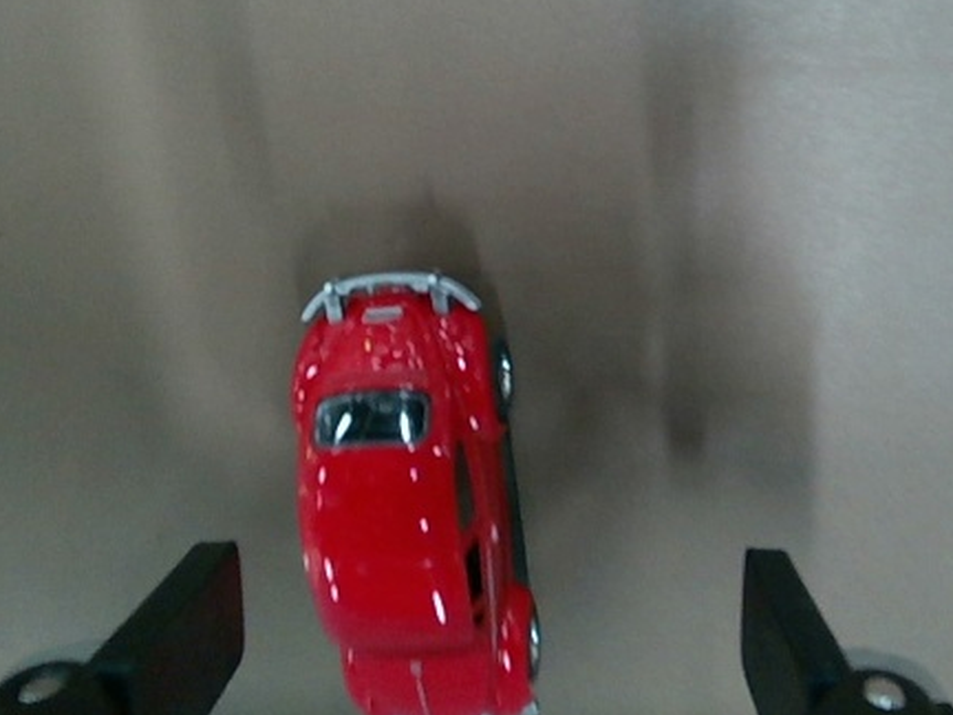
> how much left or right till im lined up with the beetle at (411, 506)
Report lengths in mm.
18 mm left.
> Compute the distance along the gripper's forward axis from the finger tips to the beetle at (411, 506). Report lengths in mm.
8 mm.
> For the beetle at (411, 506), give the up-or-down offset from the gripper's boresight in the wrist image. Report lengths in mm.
9 mm up.
